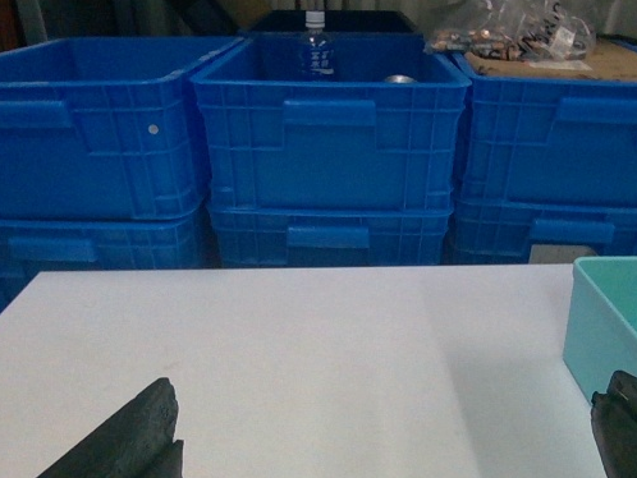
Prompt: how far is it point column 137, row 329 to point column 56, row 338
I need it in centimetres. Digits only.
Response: 7.7

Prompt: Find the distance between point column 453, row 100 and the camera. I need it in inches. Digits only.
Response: 22.9

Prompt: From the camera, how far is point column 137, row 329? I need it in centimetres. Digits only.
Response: 53.0

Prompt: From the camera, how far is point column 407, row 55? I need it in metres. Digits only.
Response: 0.940

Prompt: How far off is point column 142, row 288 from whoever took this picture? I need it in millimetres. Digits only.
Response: 597

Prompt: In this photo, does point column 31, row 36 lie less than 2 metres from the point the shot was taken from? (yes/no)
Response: yes

